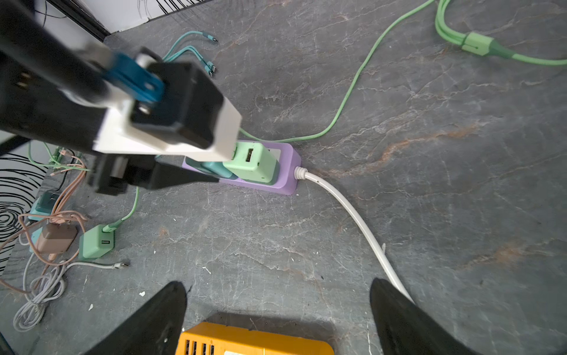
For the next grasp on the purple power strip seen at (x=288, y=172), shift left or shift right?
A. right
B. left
A

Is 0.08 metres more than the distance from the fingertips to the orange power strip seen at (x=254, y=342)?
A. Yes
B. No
B

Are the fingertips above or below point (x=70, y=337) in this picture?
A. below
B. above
B

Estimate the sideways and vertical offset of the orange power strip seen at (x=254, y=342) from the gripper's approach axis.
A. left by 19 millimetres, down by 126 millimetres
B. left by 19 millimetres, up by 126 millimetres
A

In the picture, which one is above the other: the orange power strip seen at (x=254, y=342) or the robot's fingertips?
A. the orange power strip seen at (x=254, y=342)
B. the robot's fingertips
B

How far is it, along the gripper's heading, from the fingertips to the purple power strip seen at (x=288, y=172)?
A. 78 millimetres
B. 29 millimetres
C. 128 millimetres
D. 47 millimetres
C

